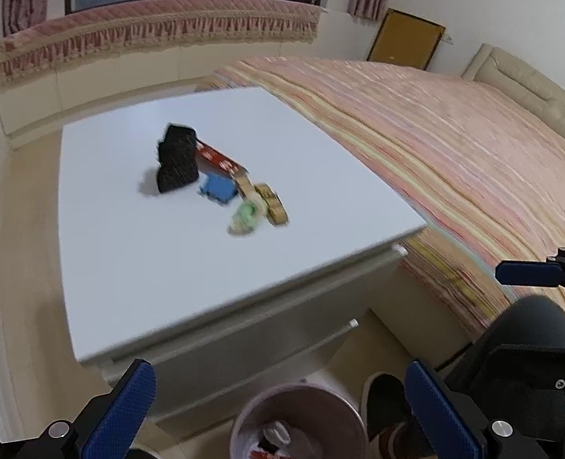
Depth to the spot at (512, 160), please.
78.1 cm.
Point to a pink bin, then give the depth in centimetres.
(298, 447), 49.4 cm
